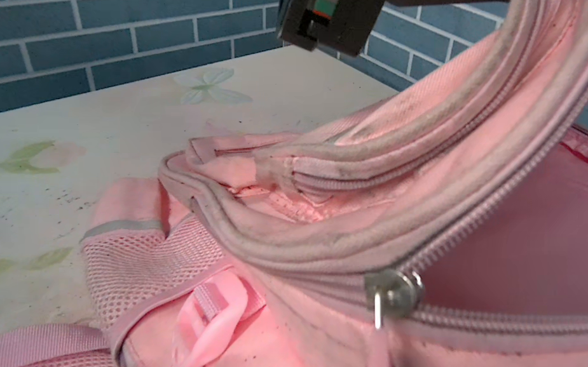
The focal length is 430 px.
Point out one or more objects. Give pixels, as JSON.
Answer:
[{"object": "metal slider", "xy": [393, 291]}]

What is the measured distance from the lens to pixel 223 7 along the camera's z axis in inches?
27.98

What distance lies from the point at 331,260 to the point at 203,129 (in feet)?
1.427

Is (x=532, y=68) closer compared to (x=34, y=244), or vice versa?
(x=532, y=68)

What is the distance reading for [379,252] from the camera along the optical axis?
107mm

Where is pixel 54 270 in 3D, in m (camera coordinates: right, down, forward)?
(-0.174, 0.061, 0.365)

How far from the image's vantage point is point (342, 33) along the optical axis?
13.3 centimetres

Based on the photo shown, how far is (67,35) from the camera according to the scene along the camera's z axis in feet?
1.974

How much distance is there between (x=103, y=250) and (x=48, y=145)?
277 millimetres

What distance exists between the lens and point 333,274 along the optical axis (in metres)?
0.115

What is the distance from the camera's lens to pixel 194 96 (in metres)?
0.590

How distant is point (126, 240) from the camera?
10.36 inches

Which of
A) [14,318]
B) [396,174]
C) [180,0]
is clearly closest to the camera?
[396,174]

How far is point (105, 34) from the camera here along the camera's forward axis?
2.057ft

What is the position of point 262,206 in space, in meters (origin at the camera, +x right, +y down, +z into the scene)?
(-0.010, 0.008, 0.172)

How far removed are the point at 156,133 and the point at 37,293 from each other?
0.212 m

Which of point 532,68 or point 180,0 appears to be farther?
point 180,0

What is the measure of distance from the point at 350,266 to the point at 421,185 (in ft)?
0.096
